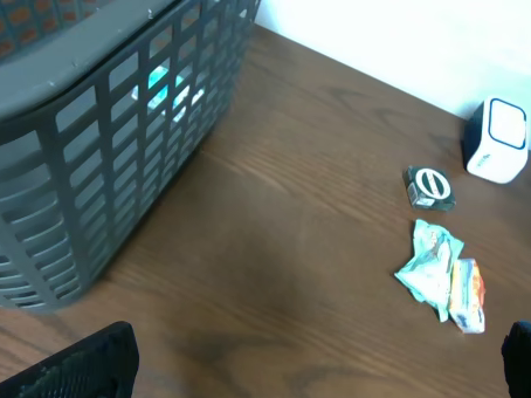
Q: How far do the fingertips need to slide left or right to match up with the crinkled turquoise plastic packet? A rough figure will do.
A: Right: 126 millimeters
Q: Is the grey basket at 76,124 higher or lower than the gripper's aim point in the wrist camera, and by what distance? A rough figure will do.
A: Up: 31 millimeters
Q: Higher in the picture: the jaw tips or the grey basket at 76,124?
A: The grey basket at 76,124
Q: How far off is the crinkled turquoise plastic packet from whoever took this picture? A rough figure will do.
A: 444 millimeters
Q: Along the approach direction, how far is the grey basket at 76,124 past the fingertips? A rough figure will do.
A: 107 millimeters
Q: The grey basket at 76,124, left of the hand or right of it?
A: Left
